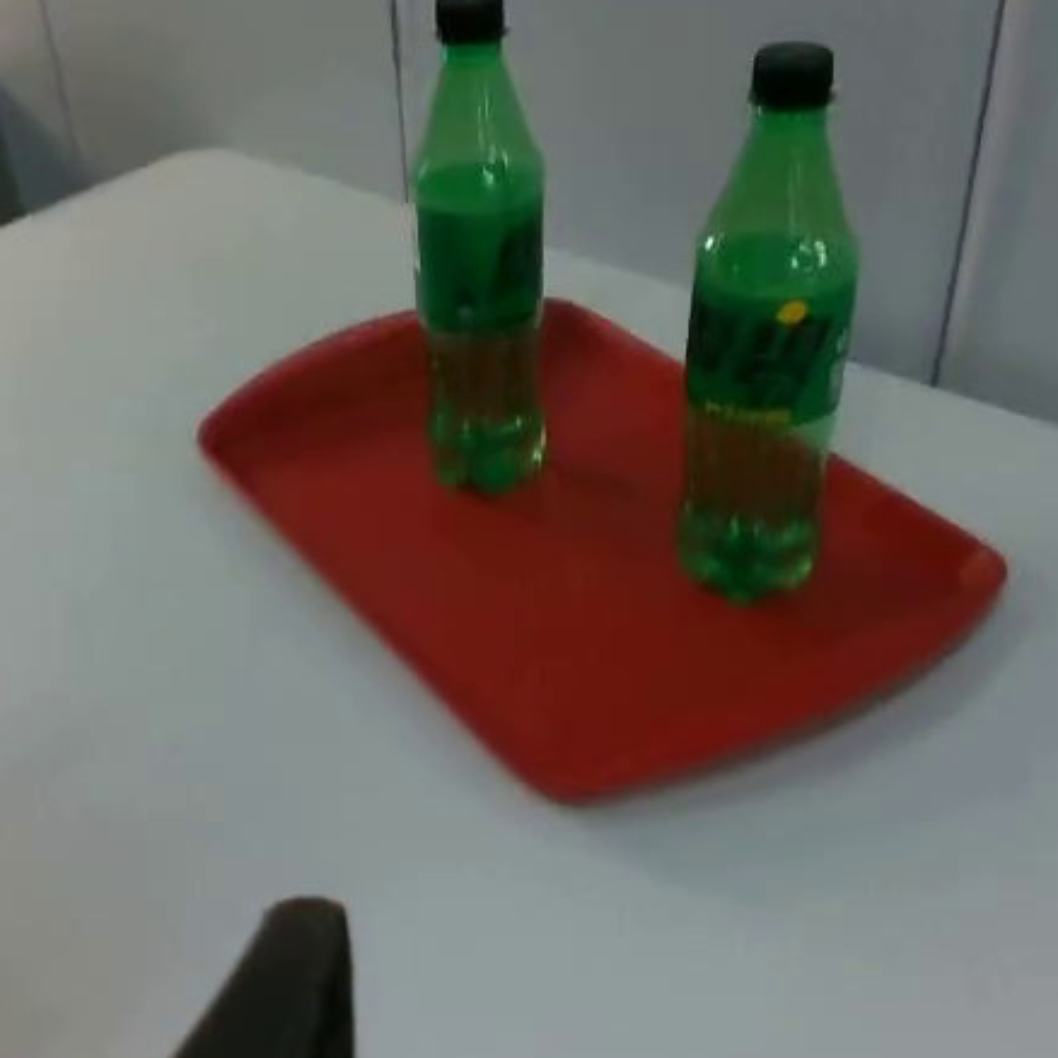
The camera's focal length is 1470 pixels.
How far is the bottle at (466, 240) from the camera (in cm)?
68.1
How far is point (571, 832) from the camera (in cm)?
56.9
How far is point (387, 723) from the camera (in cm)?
62.5
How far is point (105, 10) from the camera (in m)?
1.188
